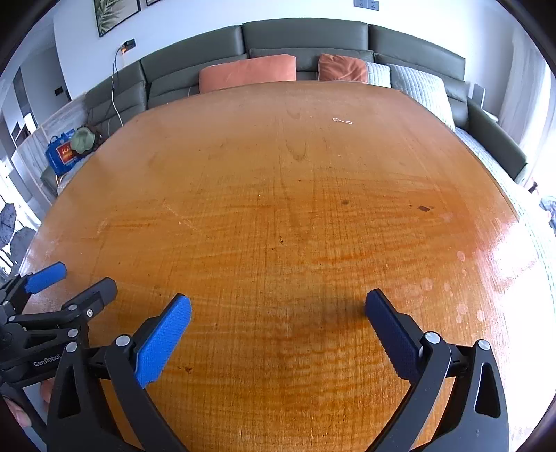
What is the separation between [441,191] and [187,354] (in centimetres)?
24.6

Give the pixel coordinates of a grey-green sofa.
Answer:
[305,35]

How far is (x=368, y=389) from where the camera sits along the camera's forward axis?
0.079m

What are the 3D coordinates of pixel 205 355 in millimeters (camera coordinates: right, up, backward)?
(-40, -65, -97)

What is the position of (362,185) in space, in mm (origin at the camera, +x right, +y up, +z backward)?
(73, 42, -169)

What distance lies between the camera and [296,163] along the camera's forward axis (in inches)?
7.59

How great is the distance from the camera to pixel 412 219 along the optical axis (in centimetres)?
14.4

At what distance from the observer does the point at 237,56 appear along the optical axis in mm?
959

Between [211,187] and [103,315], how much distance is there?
142 mm

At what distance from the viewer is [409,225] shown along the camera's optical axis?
14.1 centimetres

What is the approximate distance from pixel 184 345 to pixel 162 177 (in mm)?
178

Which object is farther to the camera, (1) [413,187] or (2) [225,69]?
(2) [225,69]

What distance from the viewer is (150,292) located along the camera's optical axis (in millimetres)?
120

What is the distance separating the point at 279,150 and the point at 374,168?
0.098 m

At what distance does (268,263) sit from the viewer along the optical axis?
13.1cm

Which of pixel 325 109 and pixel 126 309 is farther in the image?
pixel 325 109

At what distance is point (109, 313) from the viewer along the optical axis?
0.361 ft

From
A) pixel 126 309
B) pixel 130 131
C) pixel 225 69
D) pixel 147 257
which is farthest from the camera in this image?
pixel 225 69
